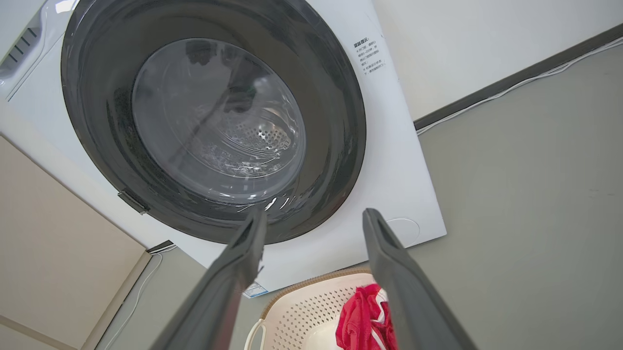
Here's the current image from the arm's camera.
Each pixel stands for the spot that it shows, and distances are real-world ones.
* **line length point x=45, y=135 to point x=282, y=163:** 17.7 in
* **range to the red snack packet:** Can't see any red snack packet
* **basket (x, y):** x=311, y=301
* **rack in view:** N
